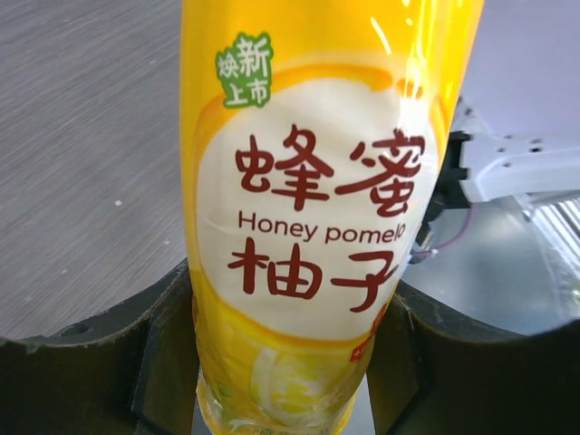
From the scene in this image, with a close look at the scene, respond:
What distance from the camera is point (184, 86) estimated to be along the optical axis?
0.073 m

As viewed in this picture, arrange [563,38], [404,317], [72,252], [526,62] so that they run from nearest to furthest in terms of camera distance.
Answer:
[404,317] → [72,252] → [563,38] → [526,62]

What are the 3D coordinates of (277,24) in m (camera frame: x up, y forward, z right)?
(0.034, 0.061, -0.002)

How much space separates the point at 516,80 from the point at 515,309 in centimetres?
39.4

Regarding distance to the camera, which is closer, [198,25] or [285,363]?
[198,25]

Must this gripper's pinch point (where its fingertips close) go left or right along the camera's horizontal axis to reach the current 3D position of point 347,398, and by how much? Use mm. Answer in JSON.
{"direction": "right", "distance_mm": 20}

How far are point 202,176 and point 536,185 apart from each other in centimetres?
37.4

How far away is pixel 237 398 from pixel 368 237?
0.063 metres

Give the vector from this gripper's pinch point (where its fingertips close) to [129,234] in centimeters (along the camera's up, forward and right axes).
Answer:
(0.3, 21.1, -16.1)

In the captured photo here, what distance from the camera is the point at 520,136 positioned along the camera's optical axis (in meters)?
0.357

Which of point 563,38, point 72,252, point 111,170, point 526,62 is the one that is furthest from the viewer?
point 526,62

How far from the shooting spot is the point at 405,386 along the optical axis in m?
0.083

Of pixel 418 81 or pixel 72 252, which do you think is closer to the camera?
pixel 418 81

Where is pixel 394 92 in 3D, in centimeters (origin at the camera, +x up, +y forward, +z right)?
(2.3, 6.4, 1.9)

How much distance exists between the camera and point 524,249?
658 mm

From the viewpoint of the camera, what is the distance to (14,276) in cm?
31.0

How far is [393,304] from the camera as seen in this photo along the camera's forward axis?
93 mm

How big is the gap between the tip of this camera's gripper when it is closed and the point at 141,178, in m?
0.282

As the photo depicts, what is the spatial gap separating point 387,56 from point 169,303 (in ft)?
0.257

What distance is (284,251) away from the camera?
0.078 m

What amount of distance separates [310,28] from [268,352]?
7.2 centimetres

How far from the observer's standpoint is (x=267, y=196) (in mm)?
73

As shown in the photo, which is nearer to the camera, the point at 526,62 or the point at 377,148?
the point at 377,148

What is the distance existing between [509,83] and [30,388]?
0.750 metres

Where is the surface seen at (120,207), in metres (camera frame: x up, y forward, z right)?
(0.013, 0.361, -0.174)

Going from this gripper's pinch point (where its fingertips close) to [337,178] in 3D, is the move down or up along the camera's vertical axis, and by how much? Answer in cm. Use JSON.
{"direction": "up", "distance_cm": 2.6}

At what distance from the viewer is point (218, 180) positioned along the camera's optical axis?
0.074m
